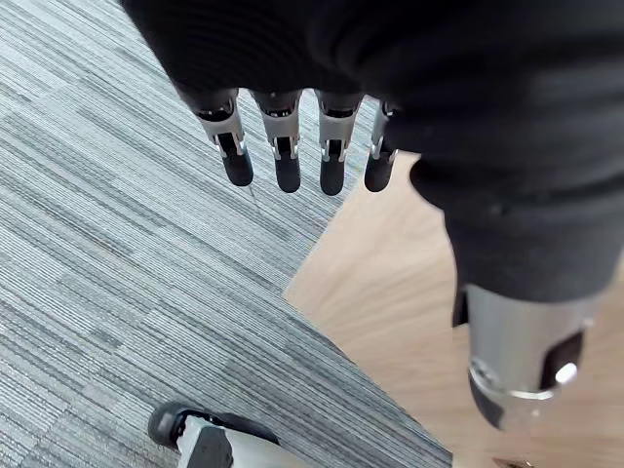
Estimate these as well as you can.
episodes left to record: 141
Input: If I'm looking through this camera, how far away is the wooden panel located at x=389, y=311?
Output: 35.4 centimeters
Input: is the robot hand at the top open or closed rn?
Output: open, fingers extended
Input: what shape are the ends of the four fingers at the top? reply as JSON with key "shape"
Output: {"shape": "rounded"}
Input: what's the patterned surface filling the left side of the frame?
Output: grey striped carpet
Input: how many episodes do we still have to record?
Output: There are 141 episodes left to record.
Input: How far does the camera sit from the carpet located at x=116, y=244?
Output: 51.7 centimeters
